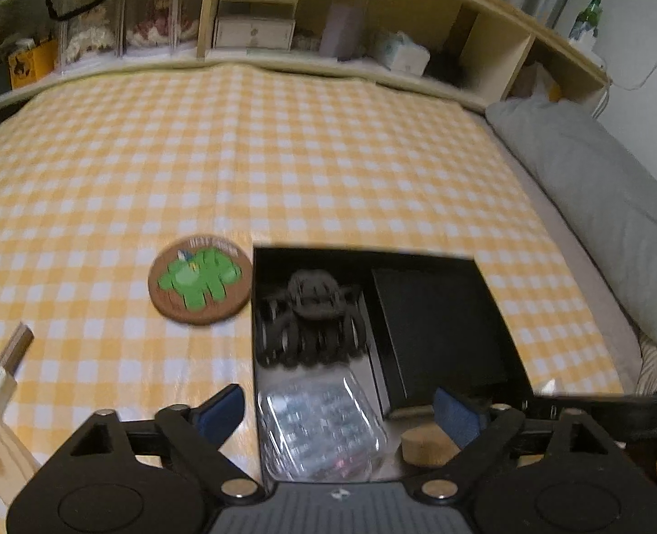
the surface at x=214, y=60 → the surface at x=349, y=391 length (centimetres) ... 64.4
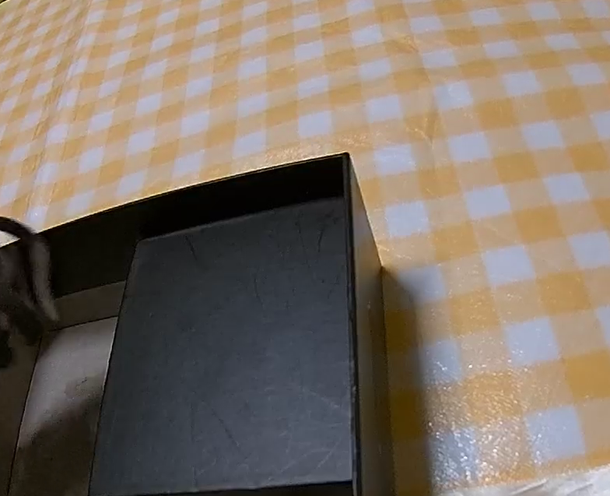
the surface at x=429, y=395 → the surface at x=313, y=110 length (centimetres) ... 19.0
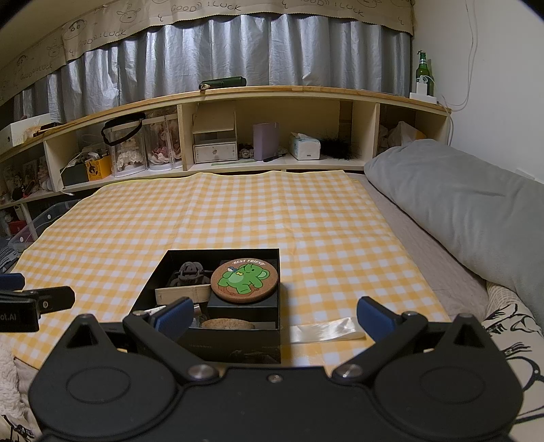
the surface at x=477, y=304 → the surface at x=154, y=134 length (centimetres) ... 117.8
